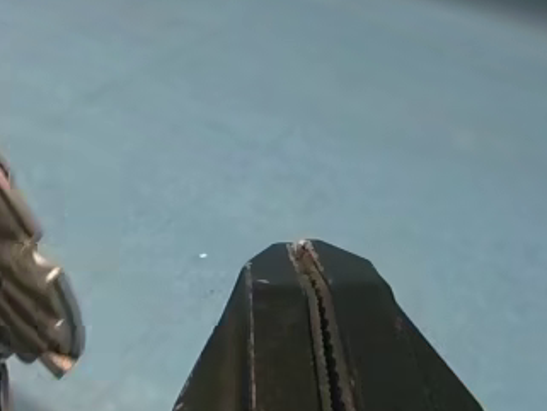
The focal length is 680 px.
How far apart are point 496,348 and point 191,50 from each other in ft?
0.756

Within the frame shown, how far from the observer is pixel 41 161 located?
0.268m

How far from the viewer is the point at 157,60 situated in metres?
0.354

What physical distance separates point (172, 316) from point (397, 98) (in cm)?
18.8

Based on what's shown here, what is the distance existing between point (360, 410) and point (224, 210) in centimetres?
19.5

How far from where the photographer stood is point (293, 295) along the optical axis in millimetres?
79

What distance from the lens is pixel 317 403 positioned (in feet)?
0.215

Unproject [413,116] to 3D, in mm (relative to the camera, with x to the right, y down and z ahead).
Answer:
(68, -44, 334)

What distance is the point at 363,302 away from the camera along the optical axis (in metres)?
0.078

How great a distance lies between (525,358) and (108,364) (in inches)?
5.08

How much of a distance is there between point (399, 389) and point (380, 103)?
0.286 meters

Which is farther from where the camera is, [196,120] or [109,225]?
[196,120]

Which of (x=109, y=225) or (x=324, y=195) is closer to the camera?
(x=109, y=225)

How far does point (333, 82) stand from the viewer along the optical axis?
1.162 ft

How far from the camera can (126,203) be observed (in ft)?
0.831

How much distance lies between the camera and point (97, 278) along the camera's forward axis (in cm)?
22.0

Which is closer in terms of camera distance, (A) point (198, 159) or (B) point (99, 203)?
(B) point (99, 203)

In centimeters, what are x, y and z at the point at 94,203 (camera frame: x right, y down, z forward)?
(-6.8, -0.1, 25.1)

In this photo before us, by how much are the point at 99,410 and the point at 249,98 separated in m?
0.188

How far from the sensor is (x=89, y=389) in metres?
0.186

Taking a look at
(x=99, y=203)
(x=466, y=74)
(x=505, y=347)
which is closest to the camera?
(x=505, y=347)

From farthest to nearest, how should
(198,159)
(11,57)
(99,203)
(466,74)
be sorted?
(466,74), (11,57), (198,159), (99,203)

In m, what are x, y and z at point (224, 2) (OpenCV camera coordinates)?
(-0.032, -0.132, 0.430)
